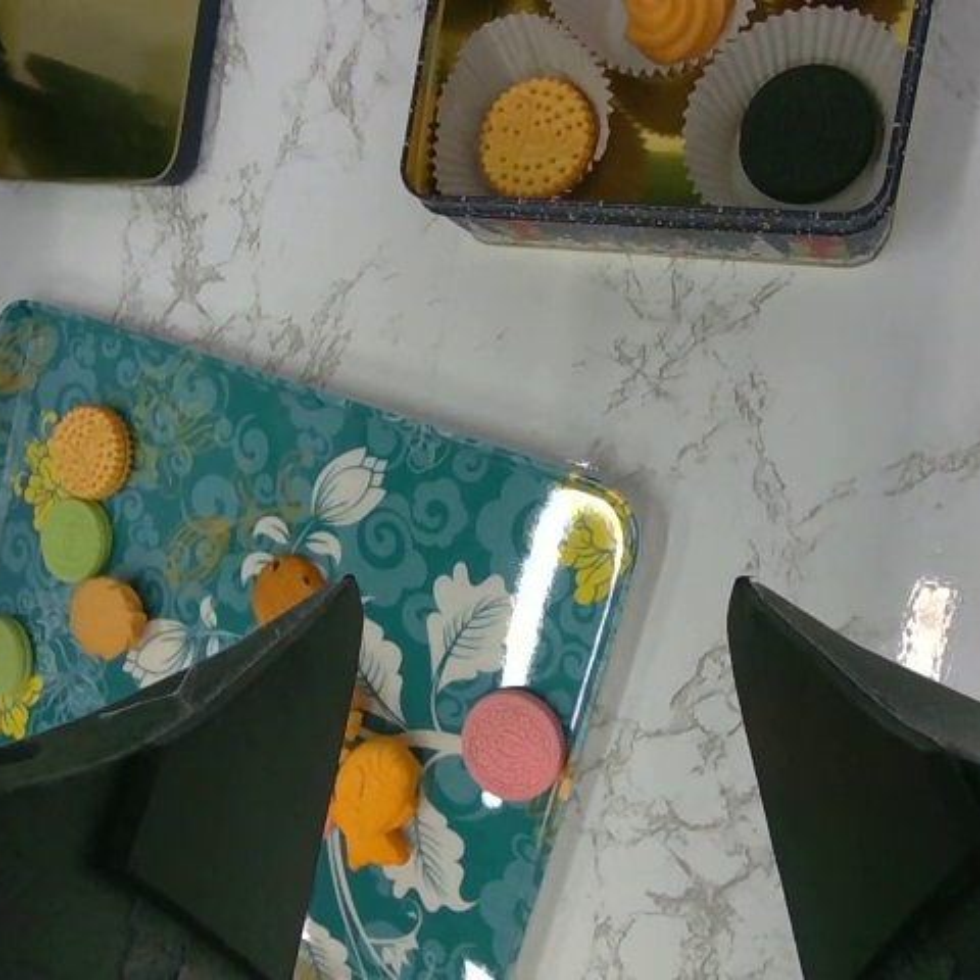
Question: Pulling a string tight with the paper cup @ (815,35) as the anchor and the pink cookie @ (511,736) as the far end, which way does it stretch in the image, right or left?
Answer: left

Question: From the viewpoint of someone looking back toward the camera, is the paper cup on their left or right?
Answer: left

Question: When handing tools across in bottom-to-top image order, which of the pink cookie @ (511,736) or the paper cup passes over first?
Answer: the pink cookie

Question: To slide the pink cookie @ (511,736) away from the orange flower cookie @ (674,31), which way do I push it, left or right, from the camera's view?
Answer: left

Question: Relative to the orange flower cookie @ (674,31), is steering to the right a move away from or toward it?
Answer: toward

